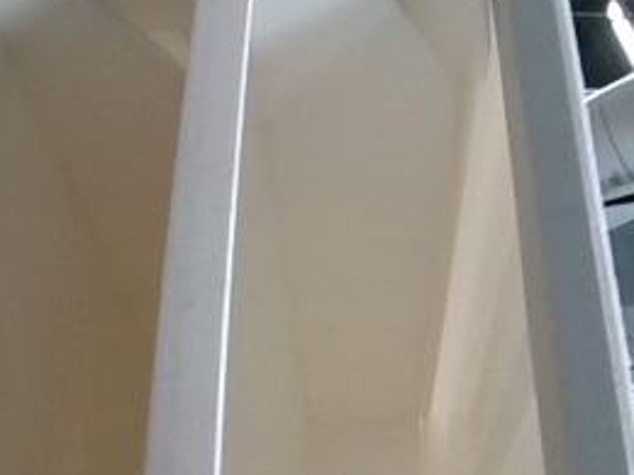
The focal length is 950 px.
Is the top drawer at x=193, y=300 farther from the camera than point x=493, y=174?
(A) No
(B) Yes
A
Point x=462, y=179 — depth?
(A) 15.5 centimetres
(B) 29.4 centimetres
B
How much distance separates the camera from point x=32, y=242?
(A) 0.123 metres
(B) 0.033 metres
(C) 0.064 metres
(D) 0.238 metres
D
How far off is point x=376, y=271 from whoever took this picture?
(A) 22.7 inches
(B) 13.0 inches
B
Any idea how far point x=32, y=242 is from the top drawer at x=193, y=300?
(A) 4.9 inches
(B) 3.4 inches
B
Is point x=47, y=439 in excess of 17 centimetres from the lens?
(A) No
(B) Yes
B
